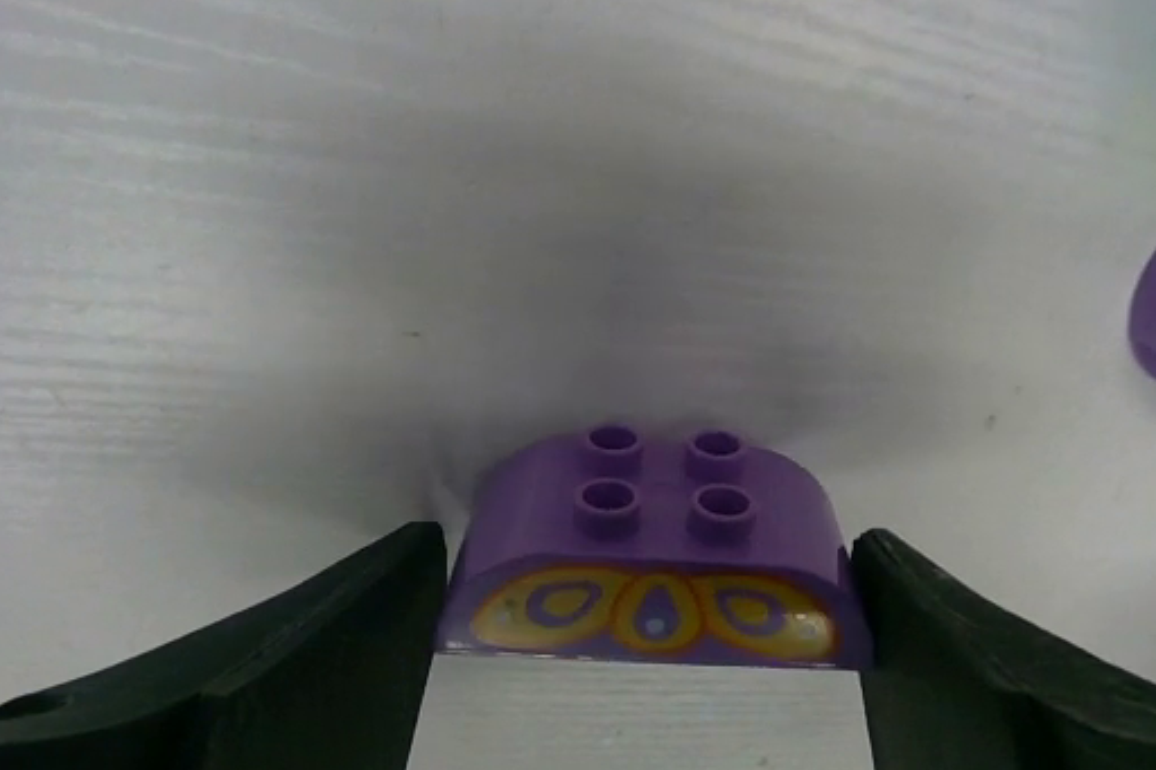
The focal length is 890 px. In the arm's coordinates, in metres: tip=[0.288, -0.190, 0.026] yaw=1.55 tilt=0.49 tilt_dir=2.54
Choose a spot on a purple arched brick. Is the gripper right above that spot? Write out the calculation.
Purple arched brick: at (653, 534)
Where the gripper would land: (640, 545)
Error right in the picture ~ -0.003 m
Error up in the picture ~ 0.017 m
Picture right, in the arm's axes = (cos(yaw), sin(yaw)) = (cos(1.55), sin(1.55)) = (0.021, 1.000)
Picture up, in the arm's axes = (-sin(yaw), cos(yaw)) = (-1.000, 0.021)
Move = error right * picture right + error up * picture up = -0.003 * (0.021, 1.000) + 0.017 * (-1.000, 0.021) = (-0.017, -0.003) m
Goal = tip + move = (0.288, -0.190) + (-0.017, -0.003) = (0.271, -0.193) m
Distance to move = sqrt((-0.017)**2 + (-0.003)**2) = 0.017 m
Lined up (within 0.02 m)? 0.017 < 0.02, so yes
